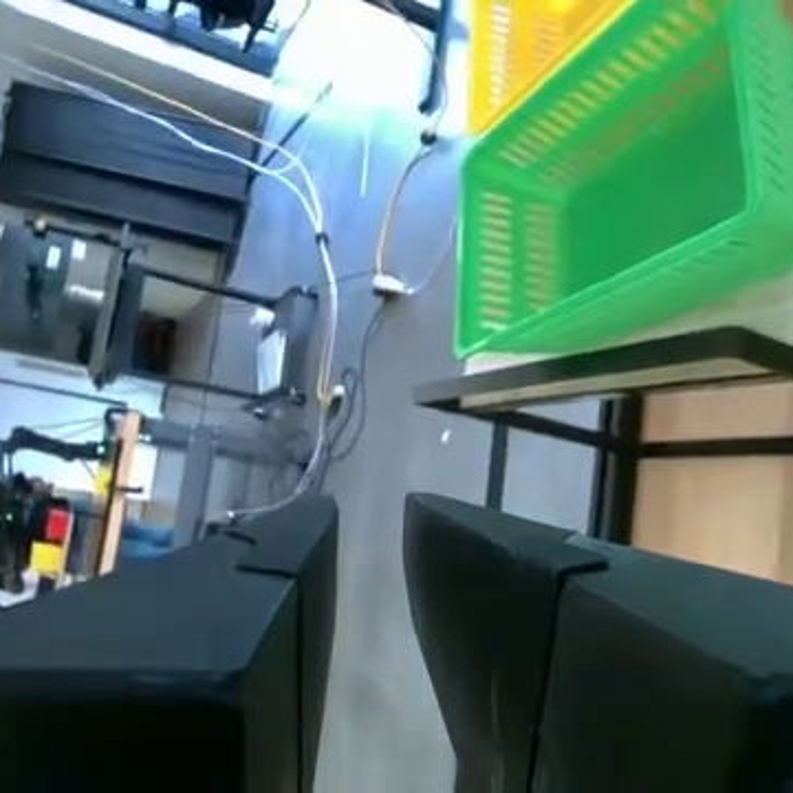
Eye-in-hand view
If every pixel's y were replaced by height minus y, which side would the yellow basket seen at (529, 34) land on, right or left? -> right
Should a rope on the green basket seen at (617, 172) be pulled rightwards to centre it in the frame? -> no
